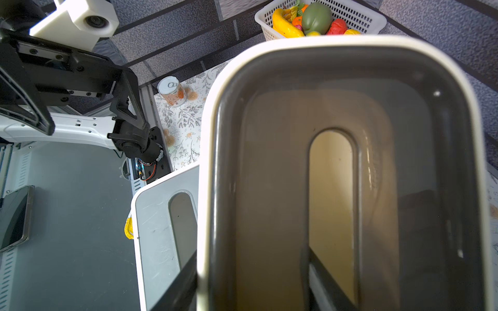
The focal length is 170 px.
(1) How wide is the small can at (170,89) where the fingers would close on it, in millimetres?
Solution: ~70 millimeters
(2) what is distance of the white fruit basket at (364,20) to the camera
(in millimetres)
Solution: ~555 millimeters
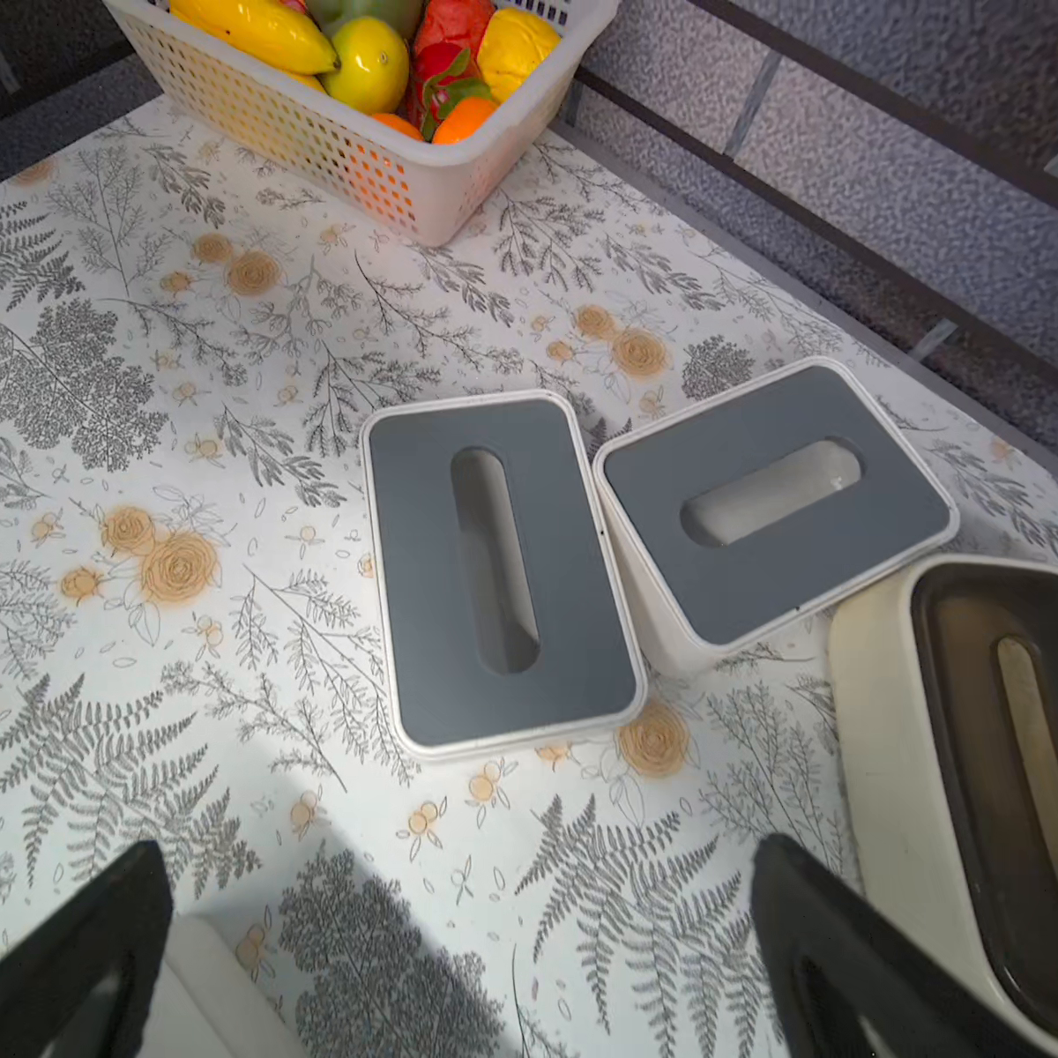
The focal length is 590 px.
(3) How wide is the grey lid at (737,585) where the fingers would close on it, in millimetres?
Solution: ~120 millimeters
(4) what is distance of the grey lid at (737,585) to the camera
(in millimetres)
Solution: ~310 millimeters
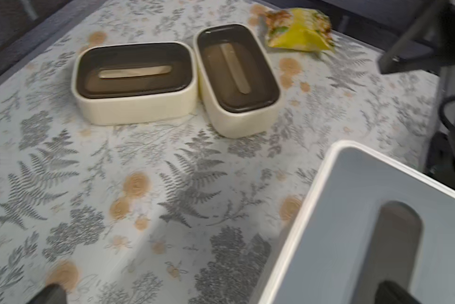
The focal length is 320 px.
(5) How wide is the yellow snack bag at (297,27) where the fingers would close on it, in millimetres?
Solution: ~88 millimeters
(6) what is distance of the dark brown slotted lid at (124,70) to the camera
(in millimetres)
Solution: ~526 millimeters
